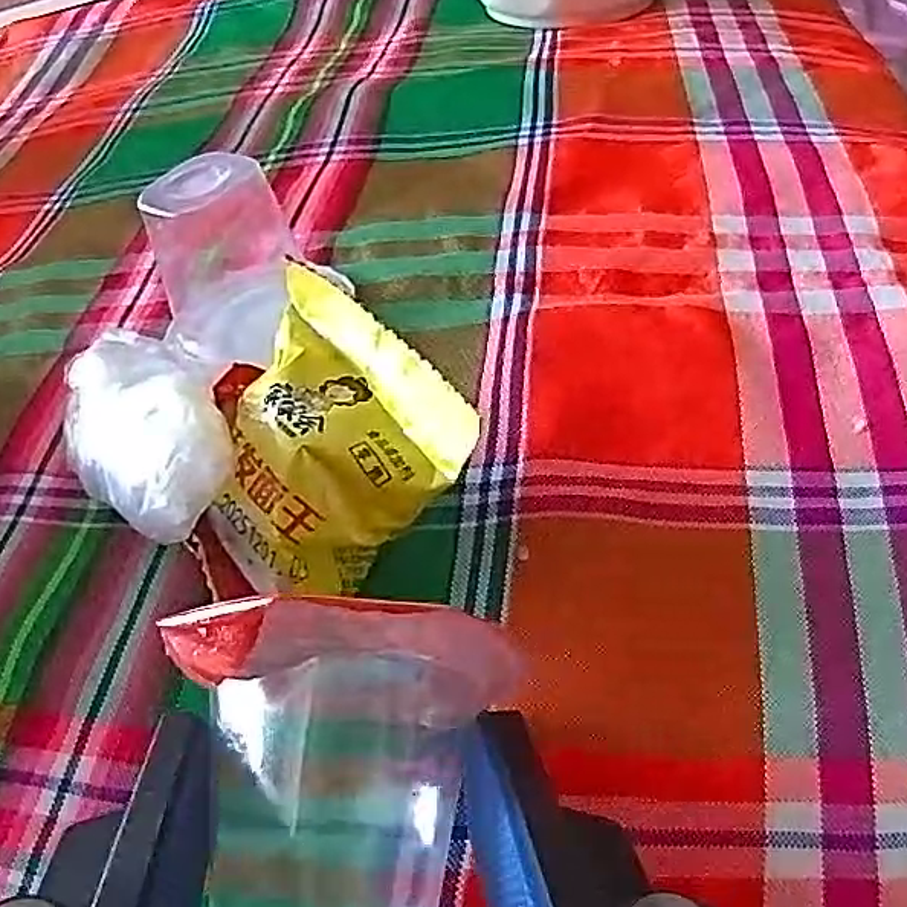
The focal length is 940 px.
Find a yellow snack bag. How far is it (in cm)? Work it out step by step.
Position in the image: (351, 429)
Endpoints: (226, 544), (400, 339)
Size in pixels = √((400 − 226)² + (544 − 339)²) = 269 px
Real size ≈ 4.3 cm
Depth = focal length × real size / size in pixels = 940 × 4.3 / 269 = 15.0 cm
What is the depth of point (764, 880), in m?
0.11
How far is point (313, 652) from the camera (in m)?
0.10
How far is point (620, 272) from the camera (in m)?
0.20
